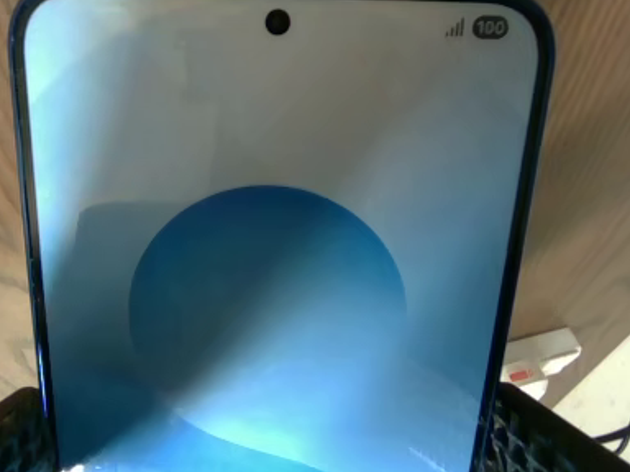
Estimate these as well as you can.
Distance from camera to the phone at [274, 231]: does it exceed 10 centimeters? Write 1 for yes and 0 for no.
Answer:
0
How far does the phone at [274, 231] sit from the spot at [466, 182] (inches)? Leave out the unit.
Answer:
1.1
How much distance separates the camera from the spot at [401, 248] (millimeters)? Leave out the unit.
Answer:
80
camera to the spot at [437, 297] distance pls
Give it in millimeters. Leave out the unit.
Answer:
83
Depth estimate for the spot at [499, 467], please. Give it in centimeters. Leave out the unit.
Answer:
8.2
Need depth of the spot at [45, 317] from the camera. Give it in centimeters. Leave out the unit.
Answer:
8.0
